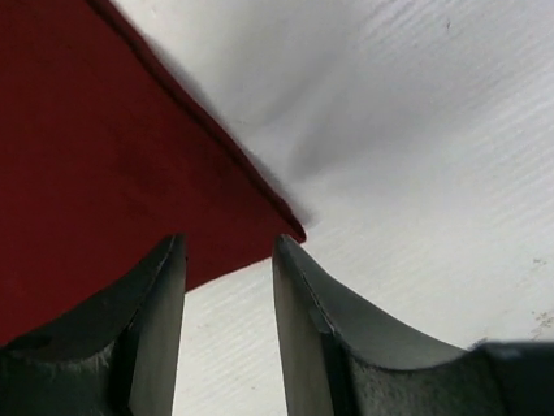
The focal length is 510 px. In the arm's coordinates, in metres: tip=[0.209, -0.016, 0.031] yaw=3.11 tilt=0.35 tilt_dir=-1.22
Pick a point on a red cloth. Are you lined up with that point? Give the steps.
Red cloth: at (4, 146)
Where the gripper would land: (238, 197)
Gap right in the image ~ -0.078 m
Gap up in the image ~ 0.016 m
Image right, in the arm's axes = (cos(yaw), sin(yaw)) = (cos(3.11), sin(3.11)) = (-1.000, 0.032)
Image up, in the arm's axes = (-sin(yaw), cos(yaw)) = (-0.032, -1.000)
Move = gap right * image right + gap up * image up = -0.078 * (-1.000, 0.032) + 0.016 * (-0.032, -1.000) = (0.077, -0.018) m
New position = tip + move = (0.209, -0.016) + (0.077, -0.018) = (0.286, -0.034) m
Distance to move = sqrt(0.077**2 + (-0.018)**2) = 0.079 m
Lined up (within 0.02 m)? 0.079 >= 0.02, so no
